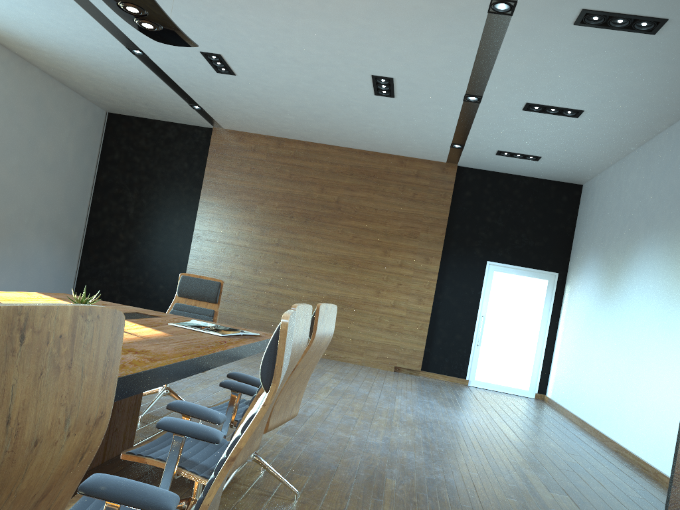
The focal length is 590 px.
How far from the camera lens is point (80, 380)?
0.82m

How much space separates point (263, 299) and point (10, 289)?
400cm

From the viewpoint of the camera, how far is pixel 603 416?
7.14 m

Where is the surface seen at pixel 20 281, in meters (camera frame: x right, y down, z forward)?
(-5.12, -0.02, 9.42)

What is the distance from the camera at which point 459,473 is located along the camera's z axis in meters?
4.49

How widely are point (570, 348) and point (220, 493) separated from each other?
26.8 feet

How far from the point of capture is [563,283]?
32.7 ft

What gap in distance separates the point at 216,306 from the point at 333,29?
2.97 metres

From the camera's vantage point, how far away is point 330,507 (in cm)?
331

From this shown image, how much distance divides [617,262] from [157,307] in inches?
301

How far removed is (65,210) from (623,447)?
30.5ft

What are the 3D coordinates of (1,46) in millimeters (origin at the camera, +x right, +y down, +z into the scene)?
(-4688, -3261, 8151)

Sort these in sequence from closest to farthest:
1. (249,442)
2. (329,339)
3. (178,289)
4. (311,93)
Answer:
(249,442) < (329,339) < (178,289) < (311,93)

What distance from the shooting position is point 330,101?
8014 millimetres

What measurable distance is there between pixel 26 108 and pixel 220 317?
14.6ft

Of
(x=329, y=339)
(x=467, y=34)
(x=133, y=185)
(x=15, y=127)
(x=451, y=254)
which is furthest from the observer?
(x=133, y=185)

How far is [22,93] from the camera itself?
28.6 feet

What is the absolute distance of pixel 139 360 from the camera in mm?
2303

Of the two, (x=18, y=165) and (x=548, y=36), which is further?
(x=18, y=165)

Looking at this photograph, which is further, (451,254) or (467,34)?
(451,254)

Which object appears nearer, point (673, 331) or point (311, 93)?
point (673, 331)

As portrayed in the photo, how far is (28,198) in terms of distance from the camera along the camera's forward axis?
30.4 feet

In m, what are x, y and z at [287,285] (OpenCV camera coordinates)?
(-0.92, 0.05, 10.40)
